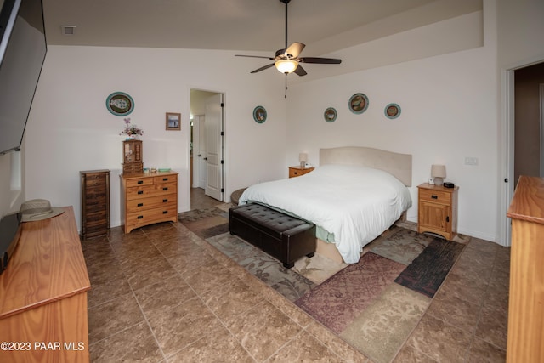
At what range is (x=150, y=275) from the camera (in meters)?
2.66

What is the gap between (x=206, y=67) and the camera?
494cm

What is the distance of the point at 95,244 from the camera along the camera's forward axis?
3.42 m

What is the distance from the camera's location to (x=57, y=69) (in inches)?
138

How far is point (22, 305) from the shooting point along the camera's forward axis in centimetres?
92

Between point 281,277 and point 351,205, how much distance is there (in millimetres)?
1151

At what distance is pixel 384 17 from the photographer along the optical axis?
3.65m

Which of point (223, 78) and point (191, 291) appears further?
point (223, 78)

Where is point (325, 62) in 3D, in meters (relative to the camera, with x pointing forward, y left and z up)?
(3.45, -0.72, 1.61)

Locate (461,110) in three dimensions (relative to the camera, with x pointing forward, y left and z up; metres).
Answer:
(3.70, -2.74, 1.02)

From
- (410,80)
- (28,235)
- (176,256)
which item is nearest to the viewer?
(28,235)

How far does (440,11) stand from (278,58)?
7.81ft

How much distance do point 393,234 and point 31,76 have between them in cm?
421

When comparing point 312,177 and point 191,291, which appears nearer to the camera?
point 191,291

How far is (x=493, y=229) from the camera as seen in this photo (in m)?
3.52

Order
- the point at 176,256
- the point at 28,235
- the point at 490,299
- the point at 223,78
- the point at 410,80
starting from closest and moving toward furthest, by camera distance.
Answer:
the point at 28,235 → the point at 490,299 → the point at 176,256 → the point at 410,80 → the point at 223,78

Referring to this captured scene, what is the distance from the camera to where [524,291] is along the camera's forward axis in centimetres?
107

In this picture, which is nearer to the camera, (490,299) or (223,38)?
(490,299)

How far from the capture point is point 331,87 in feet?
17.7

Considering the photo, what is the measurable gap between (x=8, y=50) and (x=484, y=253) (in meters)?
4.44

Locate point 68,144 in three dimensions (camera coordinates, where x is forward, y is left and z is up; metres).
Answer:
(3.69, 2.94, 0.53)

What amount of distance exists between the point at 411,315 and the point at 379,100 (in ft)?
12.1

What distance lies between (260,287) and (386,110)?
372 cm
